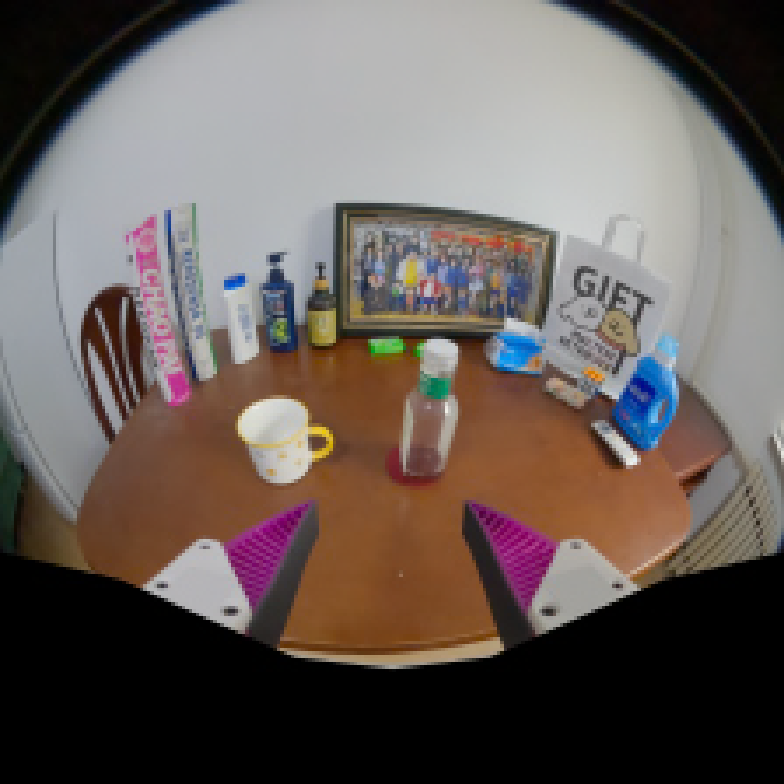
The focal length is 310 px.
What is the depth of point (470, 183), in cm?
65.8
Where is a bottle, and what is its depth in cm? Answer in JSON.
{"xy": [428, 411], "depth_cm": 34.3}
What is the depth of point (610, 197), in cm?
65.9
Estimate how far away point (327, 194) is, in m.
0.641
